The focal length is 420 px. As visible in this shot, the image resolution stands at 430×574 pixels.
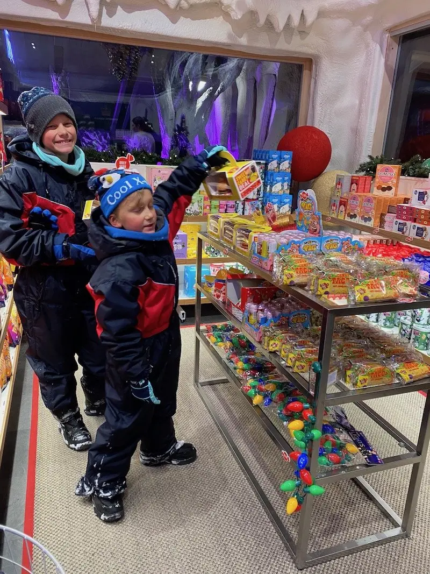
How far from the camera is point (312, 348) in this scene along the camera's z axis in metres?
1.73

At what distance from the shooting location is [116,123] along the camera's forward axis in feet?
12.9

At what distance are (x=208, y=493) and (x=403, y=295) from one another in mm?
1289

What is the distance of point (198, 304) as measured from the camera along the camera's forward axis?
2730 millimetres

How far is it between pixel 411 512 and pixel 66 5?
12.9ft

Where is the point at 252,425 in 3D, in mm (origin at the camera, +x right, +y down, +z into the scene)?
(223, 826, 2498)

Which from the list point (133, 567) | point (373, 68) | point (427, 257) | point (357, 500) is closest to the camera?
point (133, 567)

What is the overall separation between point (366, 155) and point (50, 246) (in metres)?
3.33

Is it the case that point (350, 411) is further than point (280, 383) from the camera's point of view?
Yes

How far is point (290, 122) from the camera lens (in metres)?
4.44

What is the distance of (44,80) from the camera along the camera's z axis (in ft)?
12.0

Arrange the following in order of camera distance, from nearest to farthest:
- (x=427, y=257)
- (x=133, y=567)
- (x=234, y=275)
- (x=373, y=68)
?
(x=133, y=567), (x=234, y=275), (x=427, y=257), (x=373, y=68)

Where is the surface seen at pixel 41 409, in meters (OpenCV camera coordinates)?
(-1.07, 0.76, 2.59)

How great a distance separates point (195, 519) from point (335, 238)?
54.9 inches

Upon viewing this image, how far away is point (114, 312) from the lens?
1.50 meters

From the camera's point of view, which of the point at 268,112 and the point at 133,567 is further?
the point at 268,112

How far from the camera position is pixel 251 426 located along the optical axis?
249cm

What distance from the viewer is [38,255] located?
1776mm

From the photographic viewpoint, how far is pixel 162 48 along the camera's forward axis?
12.5 ft

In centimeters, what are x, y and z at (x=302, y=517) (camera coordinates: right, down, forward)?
(33, 88, 160)

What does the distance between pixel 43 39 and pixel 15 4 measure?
0.42m

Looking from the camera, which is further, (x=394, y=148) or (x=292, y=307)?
(x=394, y=148)

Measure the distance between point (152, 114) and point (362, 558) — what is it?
12.4 ft
